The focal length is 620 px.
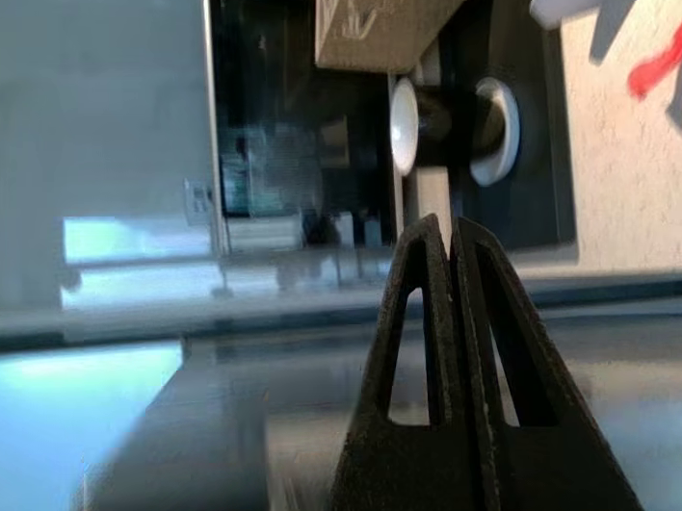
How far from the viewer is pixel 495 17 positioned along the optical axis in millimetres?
654

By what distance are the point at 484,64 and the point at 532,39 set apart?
10.5 cm

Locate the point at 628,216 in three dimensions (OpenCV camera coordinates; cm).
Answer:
(21.8, -3.0, 45.2)

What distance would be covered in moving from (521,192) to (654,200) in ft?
0.64

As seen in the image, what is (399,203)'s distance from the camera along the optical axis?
1.01 meters

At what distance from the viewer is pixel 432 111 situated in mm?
652

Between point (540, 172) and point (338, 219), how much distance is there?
1.593 feet

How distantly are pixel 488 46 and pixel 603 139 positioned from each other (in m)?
0.24

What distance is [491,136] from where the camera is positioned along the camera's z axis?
0.65 m

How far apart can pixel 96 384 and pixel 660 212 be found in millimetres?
537

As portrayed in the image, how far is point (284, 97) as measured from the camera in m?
0.98

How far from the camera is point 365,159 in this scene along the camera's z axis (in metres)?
1.02

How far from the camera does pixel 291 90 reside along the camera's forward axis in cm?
98.2

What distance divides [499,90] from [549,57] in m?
0.09

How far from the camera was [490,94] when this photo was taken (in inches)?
25.95

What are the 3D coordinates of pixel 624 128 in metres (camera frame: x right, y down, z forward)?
(0.217, -0.097, 0.456)

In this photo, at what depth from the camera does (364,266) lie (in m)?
1.02

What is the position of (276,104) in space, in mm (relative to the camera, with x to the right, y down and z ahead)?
(-98, -237, 987)
